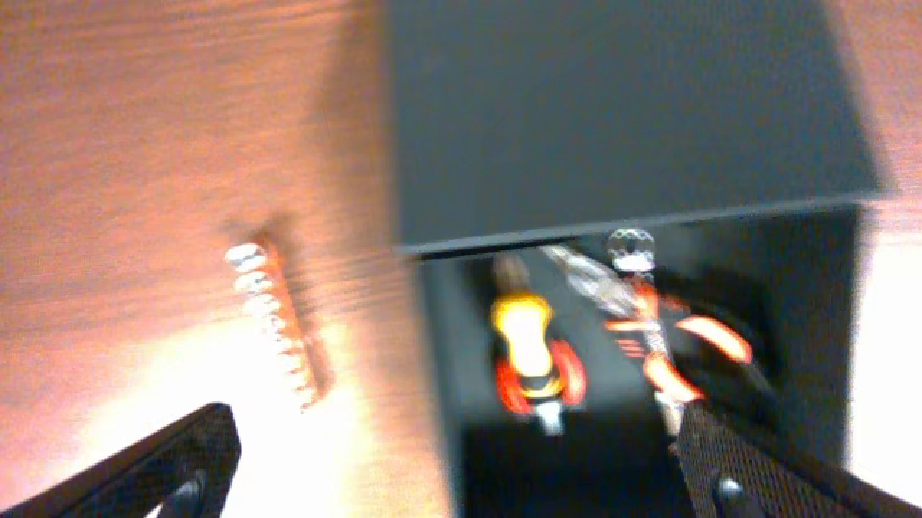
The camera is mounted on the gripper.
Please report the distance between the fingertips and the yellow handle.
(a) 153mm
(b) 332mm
(a) 153mm
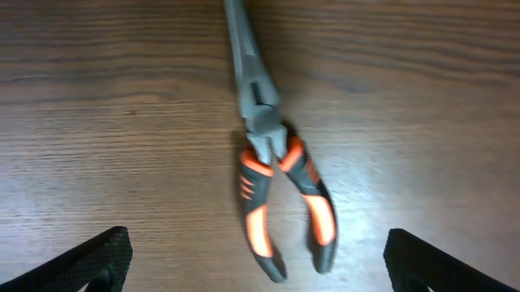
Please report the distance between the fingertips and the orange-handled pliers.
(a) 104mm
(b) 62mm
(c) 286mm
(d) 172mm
(b) 62mm
